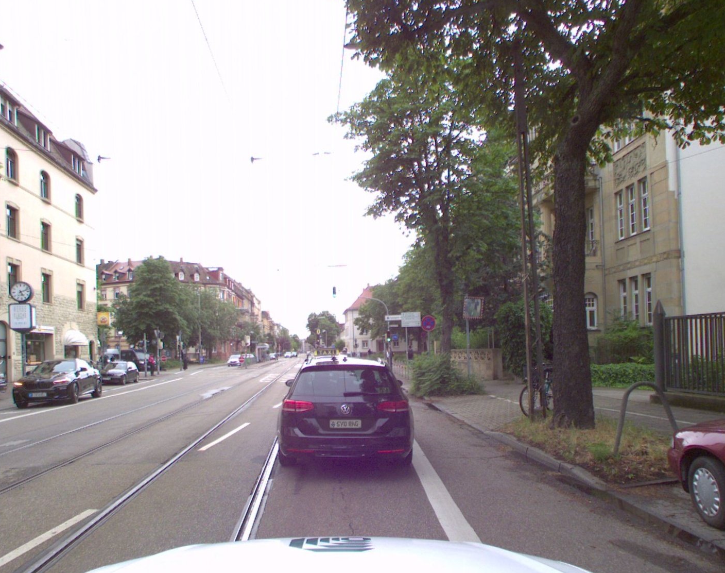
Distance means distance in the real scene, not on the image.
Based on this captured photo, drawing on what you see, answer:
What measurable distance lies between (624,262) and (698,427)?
21.0 m

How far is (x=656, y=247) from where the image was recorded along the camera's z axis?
2183cm

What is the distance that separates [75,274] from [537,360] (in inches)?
1460

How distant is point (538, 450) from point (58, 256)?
3659cm

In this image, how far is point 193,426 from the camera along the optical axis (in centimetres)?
1008

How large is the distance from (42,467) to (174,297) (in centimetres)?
5427

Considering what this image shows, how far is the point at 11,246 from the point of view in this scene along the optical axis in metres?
28.7

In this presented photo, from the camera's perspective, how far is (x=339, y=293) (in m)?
38.6

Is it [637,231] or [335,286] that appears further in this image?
[335,286]

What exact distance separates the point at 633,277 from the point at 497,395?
11.4 m

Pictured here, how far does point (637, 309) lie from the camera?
83.7 ft

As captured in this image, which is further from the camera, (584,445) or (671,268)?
(671,268)

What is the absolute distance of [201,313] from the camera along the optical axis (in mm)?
68595

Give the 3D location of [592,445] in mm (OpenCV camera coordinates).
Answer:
(3017, 2108, 6670)

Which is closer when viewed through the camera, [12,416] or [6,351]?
[12,416]

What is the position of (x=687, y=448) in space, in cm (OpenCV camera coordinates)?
(312, 156, 494)

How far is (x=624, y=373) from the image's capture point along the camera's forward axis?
18.3 meters

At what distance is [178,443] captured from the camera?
8.13 m

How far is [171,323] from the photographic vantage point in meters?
57.5

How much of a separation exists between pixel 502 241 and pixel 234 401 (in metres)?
10.5

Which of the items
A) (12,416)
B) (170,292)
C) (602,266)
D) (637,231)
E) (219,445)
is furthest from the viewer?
(170,292)

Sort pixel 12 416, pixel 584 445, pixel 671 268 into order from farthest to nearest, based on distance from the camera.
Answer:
1. pixel 671 268
2. pixel 12 416
3. pixel 584 445

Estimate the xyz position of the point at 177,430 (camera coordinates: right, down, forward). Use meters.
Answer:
(-3.82, 2.92, 9.73)
